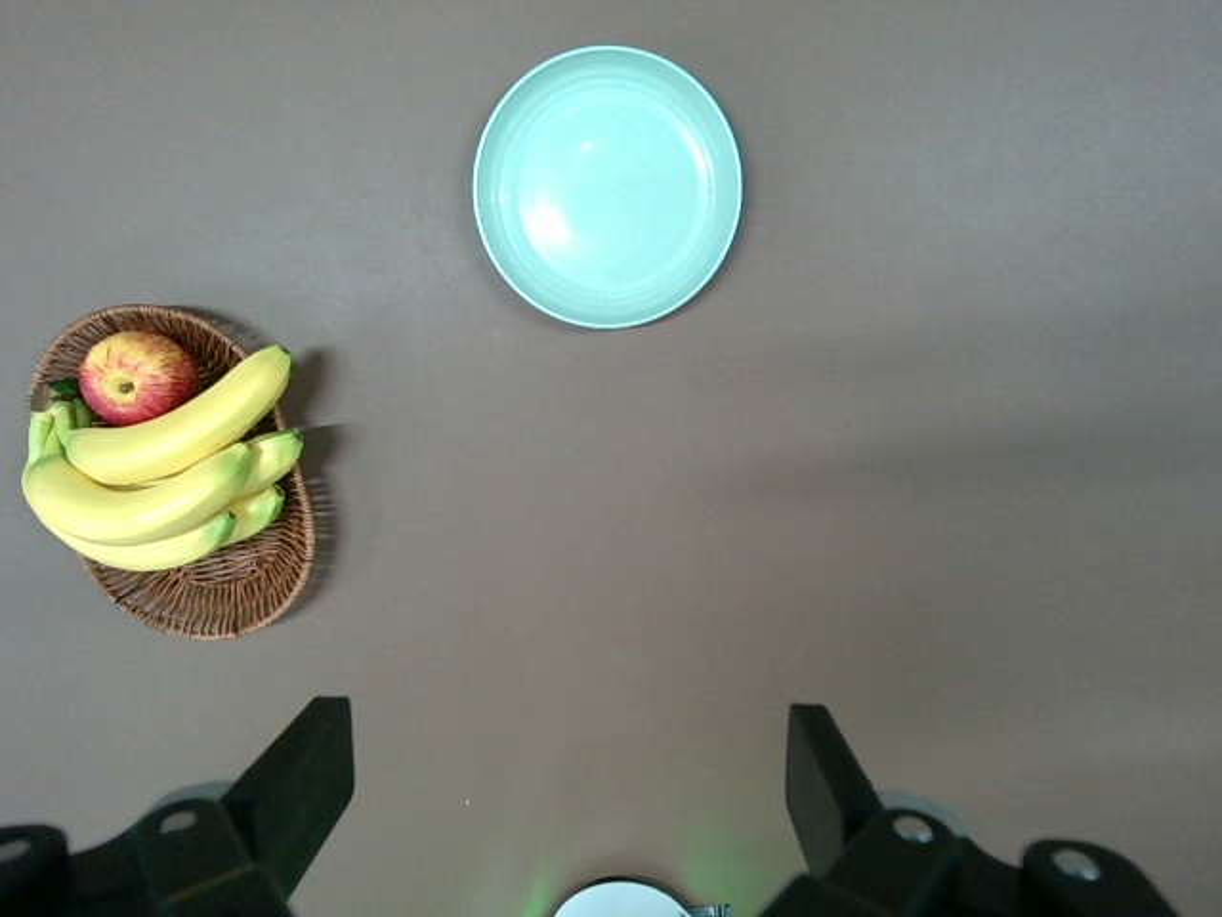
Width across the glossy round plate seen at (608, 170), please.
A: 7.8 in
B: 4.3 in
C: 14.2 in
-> A
